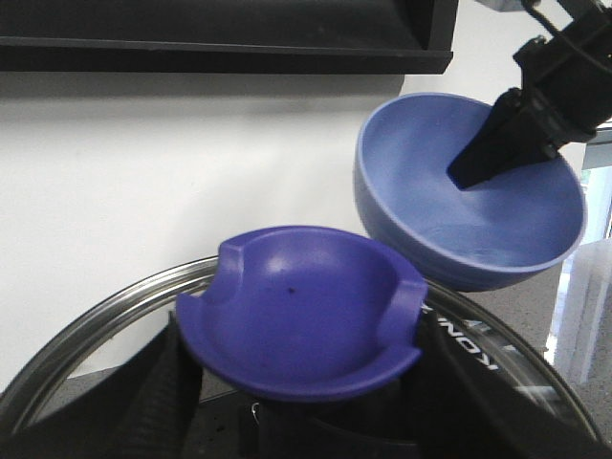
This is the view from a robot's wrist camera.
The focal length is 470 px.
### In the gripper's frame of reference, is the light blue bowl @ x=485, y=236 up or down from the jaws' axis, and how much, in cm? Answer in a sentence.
The gripper's vertical error to the light blue bowl @ x=485, y=236, expressed in its own frame, is 6.2 centimetres down.

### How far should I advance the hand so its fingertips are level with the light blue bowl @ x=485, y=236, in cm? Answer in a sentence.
The fingertips would draw even with the light blue bowl @ x=485, y=236 after a forward move of 20.6 centimetres.

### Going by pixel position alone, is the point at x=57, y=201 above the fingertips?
Yes.

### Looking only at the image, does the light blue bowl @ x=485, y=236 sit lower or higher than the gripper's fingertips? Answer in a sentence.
In the image, the light blue bowl @ x=485, y=236 appears higher than the gripper's fingertips.

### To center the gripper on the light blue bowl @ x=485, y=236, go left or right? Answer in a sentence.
Relative to my fingers, the light blue bowl @ x=485, y=236 is on my right.

